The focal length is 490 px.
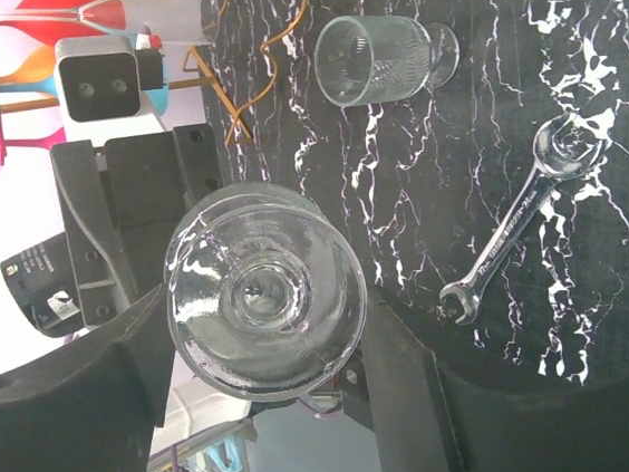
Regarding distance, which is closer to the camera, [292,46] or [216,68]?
[292,46]

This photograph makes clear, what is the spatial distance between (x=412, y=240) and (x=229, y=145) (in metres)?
0.38

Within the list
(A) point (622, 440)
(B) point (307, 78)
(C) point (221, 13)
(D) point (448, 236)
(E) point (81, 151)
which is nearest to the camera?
(A) point (622, 440)

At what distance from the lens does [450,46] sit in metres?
0.43

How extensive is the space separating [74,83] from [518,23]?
0.33 meters

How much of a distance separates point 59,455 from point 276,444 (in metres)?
0.93

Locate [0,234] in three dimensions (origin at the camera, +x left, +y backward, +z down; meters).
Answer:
(0.476, -0.694, -0.002)

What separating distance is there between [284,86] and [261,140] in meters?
0.10

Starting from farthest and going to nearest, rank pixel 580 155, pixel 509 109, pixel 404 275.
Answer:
1. pixel 404 275
2. pixel 509 109
3. pixel 580 155

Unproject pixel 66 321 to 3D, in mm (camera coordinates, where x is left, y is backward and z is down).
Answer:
(170, -318, 59)

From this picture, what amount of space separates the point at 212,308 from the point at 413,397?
2.34 inches

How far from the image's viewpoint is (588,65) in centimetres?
35.4

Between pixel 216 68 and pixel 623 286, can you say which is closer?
pixel 623 286

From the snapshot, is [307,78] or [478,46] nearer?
[478,46]

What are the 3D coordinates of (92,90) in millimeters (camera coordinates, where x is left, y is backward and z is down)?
(123, -257, -80)

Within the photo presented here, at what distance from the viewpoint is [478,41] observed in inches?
16.16

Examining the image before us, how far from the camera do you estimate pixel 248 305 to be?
0.13m

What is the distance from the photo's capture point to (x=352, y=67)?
1.289 ft

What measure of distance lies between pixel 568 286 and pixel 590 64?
17.1 centimetres

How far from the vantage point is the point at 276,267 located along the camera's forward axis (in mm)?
130

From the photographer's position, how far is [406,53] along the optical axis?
37.2 cm

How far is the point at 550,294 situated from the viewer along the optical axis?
1.380 ft

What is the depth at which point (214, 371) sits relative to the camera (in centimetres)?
13.0
